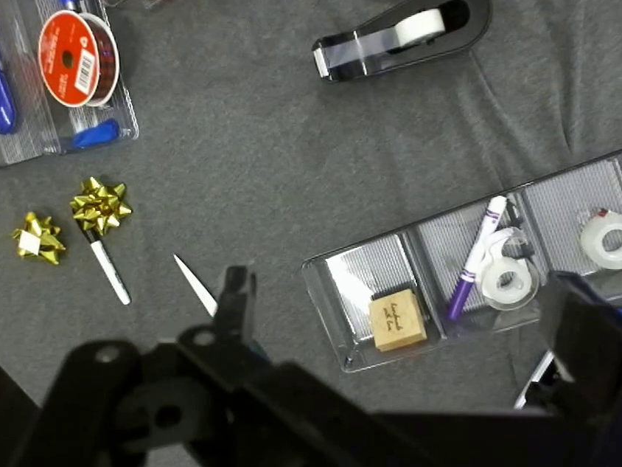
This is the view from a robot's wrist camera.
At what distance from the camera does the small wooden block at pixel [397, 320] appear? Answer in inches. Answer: 22.3 inches.
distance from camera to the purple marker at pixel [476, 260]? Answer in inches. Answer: 22.4 inches.
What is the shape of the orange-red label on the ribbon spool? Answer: The label on the ribbon spool is round.
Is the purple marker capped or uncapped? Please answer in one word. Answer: Capped
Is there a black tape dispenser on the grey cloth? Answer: Yes, a black tape dispenser is on the grey cloth.
